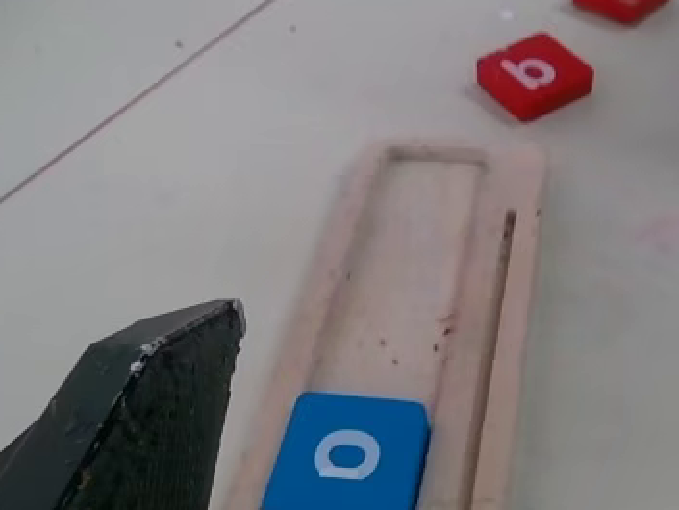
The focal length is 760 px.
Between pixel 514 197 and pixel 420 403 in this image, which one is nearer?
pixel 420 403

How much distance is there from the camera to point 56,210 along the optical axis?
244 millimetres

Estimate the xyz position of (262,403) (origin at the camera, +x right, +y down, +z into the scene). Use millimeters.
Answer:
(-17, 35, 180)

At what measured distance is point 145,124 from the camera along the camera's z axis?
0.268 m

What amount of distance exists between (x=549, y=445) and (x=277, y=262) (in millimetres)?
90

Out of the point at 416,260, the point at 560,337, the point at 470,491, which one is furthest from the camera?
the point at 416,260

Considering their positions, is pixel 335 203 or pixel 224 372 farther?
pixel 335 203

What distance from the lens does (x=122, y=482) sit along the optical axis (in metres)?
0.069

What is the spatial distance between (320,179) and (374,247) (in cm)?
3.5

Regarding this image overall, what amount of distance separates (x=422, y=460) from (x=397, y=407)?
0.55 inches

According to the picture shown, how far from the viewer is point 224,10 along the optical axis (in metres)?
0.315

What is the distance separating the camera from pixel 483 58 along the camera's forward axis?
25.3cm

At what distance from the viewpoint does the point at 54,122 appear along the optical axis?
277 millimetres

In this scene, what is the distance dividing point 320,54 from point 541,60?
81mm

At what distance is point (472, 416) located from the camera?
0.167 metres

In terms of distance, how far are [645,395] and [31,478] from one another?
138mm

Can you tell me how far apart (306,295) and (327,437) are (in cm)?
4.7

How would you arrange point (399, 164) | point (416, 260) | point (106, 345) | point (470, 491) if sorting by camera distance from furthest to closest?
1. point (399, 164)
2. point (416, 260)
3. point (470, 491)
4. point (106, 345)

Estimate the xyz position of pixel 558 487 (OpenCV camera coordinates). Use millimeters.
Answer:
(46, 49, 152)

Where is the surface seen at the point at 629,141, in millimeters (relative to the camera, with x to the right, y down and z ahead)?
(90, -35, 225)

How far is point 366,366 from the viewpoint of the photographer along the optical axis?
18.2 centimetres

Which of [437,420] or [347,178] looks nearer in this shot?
[437,420]

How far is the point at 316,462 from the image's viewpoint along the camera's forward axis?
16.1 cm
